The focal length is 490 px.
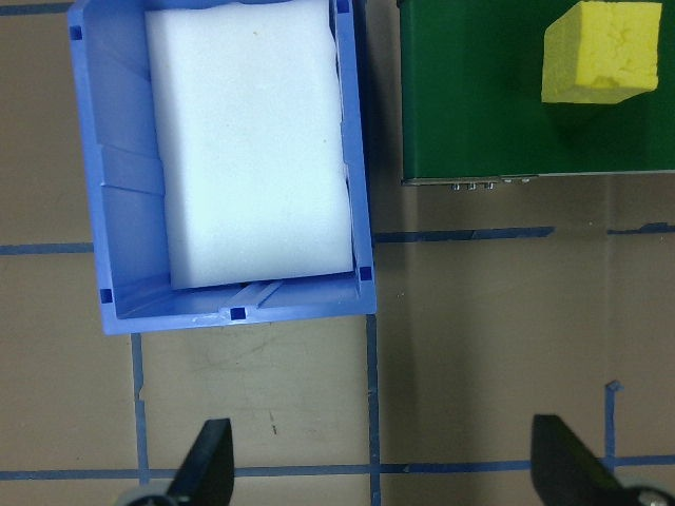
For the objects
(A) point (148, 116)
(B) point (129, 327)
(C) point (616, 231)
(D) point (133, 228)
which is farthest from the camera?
(C) point (616, 231)

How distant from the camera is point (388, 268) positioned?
485 mm

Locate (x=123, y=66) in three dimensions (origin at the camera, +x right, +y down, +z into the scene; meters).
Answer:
(-0.180, -0.154, 0.402)

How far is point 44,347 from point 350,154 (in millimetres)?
385

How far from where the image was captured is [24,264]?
49.7 centimetres

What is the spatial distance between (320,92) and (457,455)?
15.03 inches

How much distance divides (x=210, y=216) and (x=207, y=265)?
45mm

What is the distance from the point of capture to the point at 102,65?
0.37m

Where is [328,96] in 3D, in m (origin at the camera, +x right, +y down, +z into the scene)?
(-0.012, -0.142, 0.440)

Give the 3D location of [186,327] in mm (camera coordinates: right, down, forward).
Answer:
(-111, 53, 349)

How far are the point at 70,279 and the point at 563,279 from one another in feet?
1.63

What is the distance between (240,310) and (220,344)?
6.53 inches

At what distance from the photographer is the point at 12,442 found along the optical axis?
512 mm

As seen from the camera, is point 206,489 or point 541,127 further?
point 541,127

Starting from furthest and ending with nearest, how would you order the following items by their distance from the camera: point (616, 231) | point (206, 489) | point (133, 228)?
point (616, 231)
point (133, 228)
point (206, 489)

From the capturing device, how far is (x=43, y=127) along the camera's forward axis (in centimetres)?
48.6

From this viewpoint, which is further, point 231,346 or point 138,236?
point 231,346

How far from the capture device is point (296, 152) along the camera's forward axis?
1.460 feet

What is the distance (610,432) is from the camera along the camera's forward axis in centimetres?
49.0

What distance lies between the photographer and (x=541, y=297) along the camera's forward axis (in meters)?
0.48

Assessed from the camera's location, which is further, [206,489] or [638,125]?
[638,125]

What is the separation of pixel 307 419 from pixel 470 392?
0.551ft

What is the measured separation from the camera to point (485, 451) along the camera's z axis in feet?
1.63
